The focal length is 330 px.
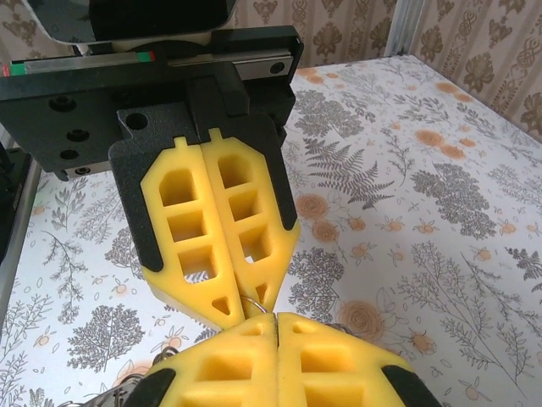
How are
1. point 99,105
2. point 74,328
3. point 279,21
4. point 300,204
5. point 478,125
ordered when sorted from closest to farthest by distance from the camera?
point 99,105 → point 74,328 → point 300,204 → point 478,125 → point 279,21

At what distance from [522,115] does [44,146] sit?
0.67 metres

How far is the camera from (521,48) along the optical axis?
52.9 centimetres

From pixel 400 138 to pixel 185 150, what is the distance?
462 mm

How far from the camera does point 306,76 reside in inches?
25.08

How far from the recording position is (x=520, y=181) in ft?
1.43

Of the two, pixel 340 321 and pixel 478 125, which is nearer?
pixel 340 321

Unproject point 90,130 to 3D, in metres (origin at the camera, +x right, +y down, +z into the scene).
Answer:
(-0.060, -0.024, 0.108)

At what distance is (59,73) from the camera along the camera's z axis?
0.09m

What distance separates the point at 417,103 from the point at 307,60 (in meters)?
0.29

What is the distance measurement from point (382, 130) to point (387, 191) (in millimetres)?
139

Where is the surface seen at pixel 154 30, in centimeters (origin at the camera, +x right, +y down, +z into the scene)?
(-3.7, -5.4, 10.2)

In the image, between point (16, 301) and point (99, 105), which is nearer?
point (99, 105)

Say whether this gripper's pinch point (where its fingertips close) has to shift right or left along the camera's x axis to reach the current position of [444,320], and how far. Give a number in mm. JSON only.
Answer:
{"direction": "right", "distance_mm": 156}

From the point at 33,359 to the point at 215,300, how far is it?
0.27 m

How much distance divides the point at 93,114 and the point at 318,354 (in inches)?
3.74

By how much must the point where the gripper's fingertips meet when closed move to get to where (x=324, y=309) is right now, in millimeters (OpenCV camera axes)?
(47, 63, 215)

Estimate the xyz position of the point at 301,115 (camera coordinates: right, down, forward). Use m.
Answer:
(0.045, -0.142, 0.539)

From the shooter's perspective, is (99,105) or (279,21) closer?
(99,105)

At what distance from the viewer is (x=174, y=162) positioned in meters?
0.10

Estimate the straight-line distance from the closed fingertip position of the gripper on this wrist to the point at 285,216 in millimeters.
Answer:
35

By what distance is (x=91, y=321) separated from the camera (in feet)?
0.97

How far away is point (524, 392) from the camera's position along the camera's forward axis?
261 millimetres

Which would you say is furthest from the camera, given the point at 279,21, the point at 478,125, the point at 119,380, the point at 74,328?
the point at 279,21

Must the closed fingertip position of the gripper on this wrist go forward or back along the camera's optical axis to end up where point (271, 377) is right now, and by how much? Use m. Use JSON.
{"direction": "back", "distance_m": 0.033}

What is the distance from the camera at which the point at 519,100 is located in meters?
0.55

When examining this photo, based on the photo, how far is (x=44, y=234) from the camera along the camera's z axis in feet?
1.20
